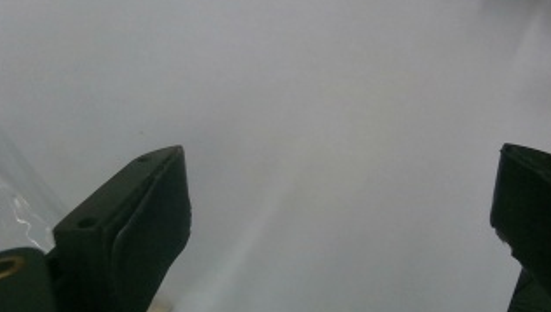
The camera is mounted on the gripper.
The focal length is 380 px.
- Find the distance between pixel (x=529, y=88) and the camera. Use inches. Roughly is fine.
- 12 in
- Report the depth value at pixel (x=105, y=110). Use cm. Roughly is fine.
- 23 cm
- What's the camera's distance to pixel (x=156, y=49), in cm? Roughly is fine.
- 25 cm
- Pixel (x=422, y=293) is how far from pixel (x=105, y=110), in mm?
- 217 mm
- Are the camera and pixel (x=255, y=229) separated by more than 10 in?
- No
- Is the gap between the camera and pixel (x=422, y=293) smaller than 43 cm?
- Yes
